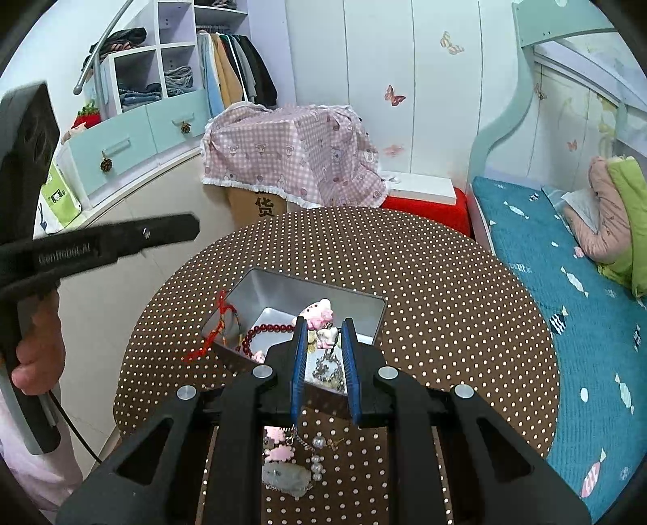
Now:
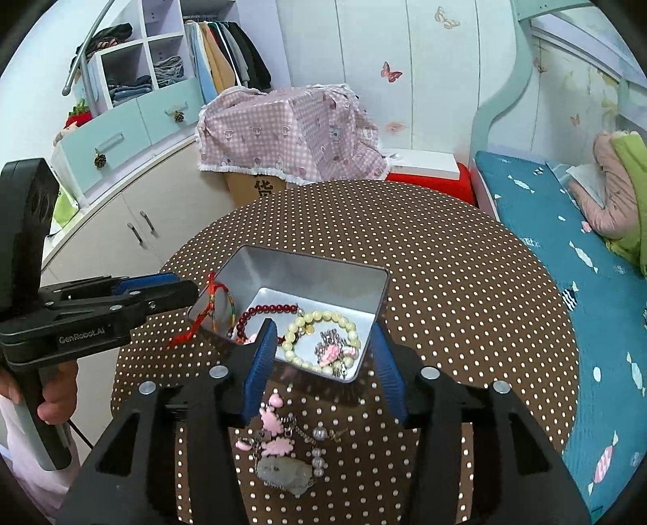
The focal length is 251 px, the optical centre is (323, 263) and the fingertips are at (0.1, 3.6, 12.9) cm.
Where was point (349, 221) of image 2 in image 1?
[349, 248]
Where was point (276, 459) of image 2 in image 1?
[278, 465]
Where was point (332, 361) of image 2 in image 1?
[331, 377]
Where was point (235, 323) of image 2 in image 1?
[242, 340]
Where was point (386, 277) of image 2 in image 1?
[383, 305]
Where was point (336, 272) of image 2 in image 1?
[336, 298]
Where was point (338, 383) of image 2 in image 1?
[336, 397]
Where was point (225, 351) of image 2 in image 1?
[230, 365]
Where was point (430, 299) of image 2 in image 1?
[421, 324]
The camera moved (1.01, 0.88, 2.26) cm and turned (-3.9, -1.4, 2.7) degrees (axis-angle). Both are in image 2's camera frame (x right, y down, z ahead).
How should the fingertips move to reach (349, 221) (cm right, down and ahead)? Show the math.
Same point in image 1: (349, 248)
Lens distortion: small
Without the rotation = (349, 248) rotated by (3.9, 1.4, -2.7) degrees = (354, 229)
Shift in y = 229 - 221 = 8 px, too small to triangulate
Depth by eye ≈ 35.3 cm
Right of the camera = (x - centre x) × depth / focal length = (349 - 323) × 35.3 / 251 = 3.7 cm
Down from the camera = (y - centre y) × depth / focal length = (221 - 263) × 35.3 / 251 = -5.9 cm
Offset = (right, down, depth) - fingertips = (3.7, -5.9, 35.3) - (0.1, 3.6, 12.9) = (3.6, -9.5, 22.4) cm
Would closing now pinch that exact spot? no
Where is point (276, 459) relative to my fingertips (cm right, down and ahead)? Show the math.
Same point in image 1: (278, 465)
Lens distortion: too large to triangulate
Depth by eye ≈ 14.3 cm
Right of the camera ≈ -3.5 cm
Down from the camera ≈ 14.9 cm
Offset = (right, down, depth) - fingertips = (-3.5, 14.9, 14.3) - (0.1, 3.6, 12.9) = (-3.6, 11.3, 1.4) cm
Would closing now pinch that exact spot? no
